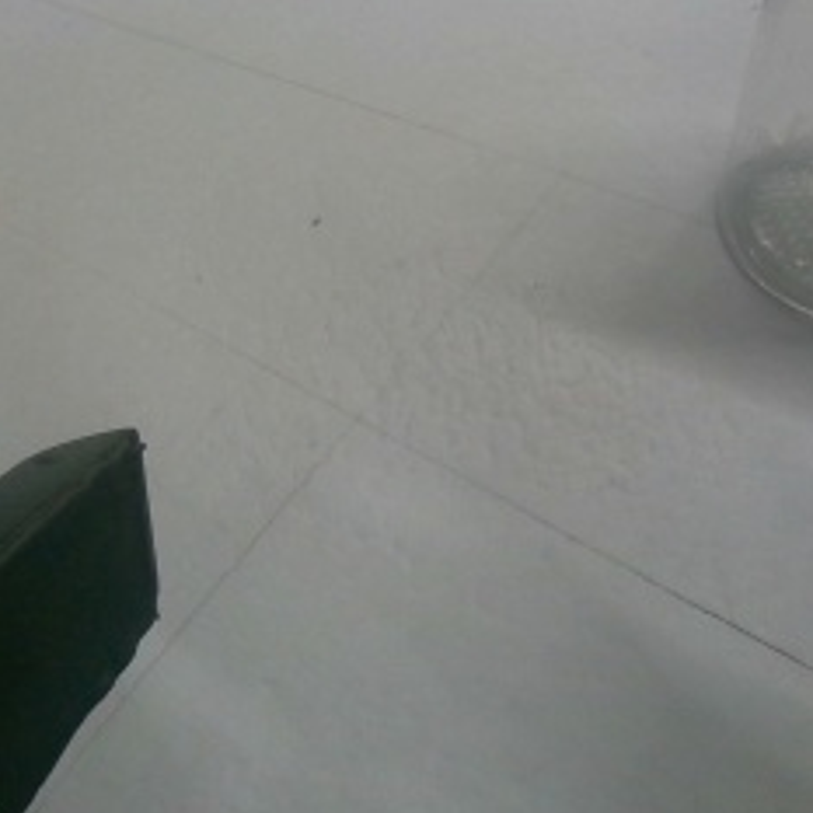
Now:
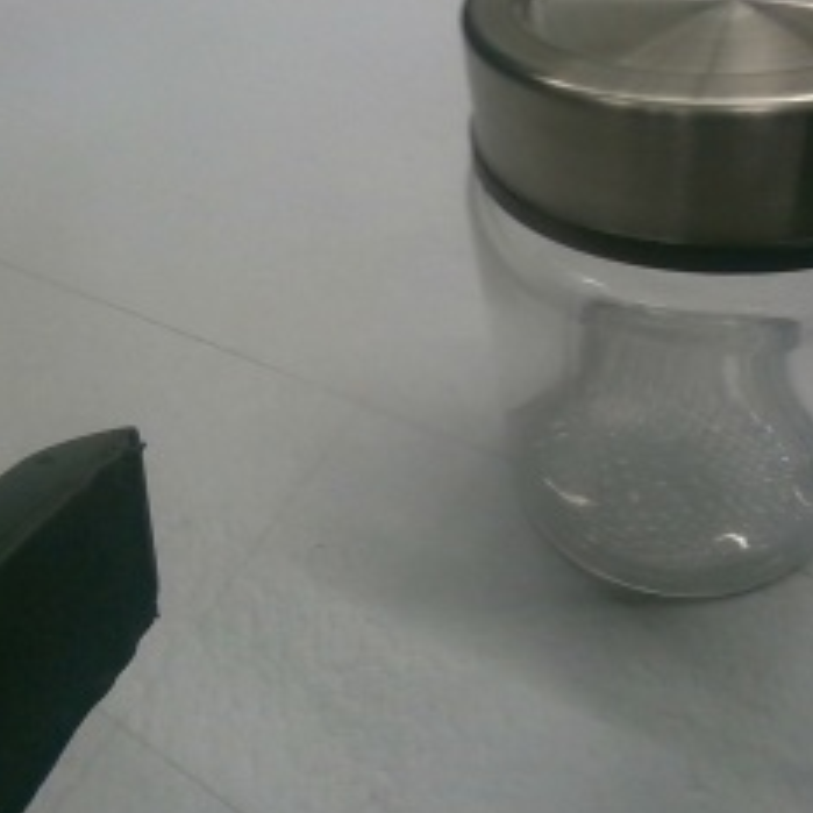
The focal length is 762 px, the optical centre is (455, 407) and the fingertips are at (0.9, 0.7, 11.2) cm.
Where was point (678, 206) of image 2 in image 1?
out of view
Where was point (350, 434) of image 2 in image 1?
[554, 198]
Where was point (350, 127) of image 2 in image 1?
out of view
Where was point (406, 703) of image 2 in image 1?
[635, 411]
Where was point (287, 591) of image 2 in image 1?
[508, 321]
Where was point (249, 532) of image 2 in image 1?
[464, 273]
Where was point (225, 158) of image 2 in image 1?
out of view
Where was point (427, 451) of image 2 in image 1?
[632, 214]
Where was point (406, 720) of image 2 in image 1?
[636, 424]
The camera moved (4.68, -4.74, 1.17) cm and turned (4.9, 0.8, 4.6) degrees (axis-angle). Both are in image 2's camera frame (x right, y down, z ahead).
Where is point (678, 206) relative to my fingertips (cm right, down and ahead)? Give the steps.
Same point in image 1: out of view, so can't triangulate
Estimated depth ≈ 14.7 cm
Right of the camera = (x - centre x) · depth / focal length = (678 - 455) · 14.7 / 762 = 4.3 cm
Down from the camera = (y - centre y) · depth / focal length = (206 - 407) · 14.7 / 762 = -3.9 cm
Offset = (right, down, depth) - fingertips = (4.3, -3.9, 14.7) - (0.9, 0.7, 11.2) = (3.4, -4.6, 3.5) cm
Would the fingertips close on that exact spot? no
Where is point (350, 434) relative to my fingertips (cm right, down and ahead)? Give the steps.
Same point in image 1: (554, 198)
Lens distortion: small
Corrected for the turn = (554, 198) rotated by (-4.9, -0.8, -4.6) degrees = (527, 260)
Disparity in x = 527 - 350 = 177 px
Pixels from centre = 527 - 455 = 72 px
Depth = (focal length · move right - pixels from centre · move ahead) / disparity = (762 · 4.68 - 72 · 1.17) / 177 = (3566.16 - 84.24) / 177 = 3481.92 / 177 = 19.7 cm
Right of the camera = (x - centre x) · depth / focal length = (350 - 455) · 19.7 / 762 = -2.7 cm
Down from the camera = (y - centre y) · depth / focal length = (434 - 407) · 19.7 / 762 = 0.7 cm
Offset = (right, down, depth) - fingertips = (-2.7, 0.7, 19.7) - (0.9, 0.7, 11.2) = (-3.6, 0.0, 8.5) cm
Would the fingertips close on that exact spot? no
